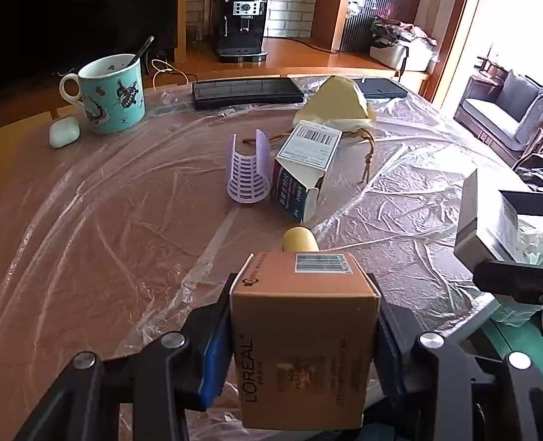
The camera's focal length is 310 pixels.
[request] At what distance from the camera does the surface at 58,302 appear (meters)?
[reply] The depth is 0.192 meters.
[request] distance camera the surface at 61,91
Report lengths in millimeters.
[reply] The camera is 312 millimeters from the surface at 61,91.
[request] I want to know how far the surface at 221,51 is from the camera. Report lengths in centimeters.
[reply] Maybe 124.7 centimeters.
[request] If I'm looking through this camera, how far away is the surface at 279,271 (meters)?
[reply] Close to 0.108 meters.
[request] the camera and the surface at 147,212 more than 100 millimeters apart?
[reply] Yes.
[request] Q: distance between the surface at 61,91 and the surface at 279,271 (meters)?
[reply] Looks like 0.397 meters.
